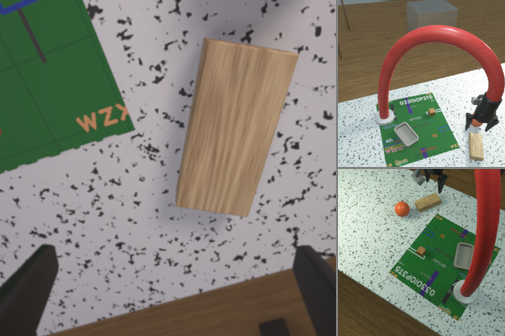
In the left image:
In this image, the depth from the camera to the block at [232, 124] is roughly 18 centimeters.
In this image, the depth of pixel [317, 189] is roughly 23 centimeters.
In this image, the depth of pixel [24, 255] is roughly 27 centimeters.
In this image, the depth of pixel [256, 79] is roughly 17 centimeters.
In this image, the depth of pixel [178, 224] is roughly 25 centimeters.
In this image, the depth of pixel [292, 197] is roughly 24 centimeters.
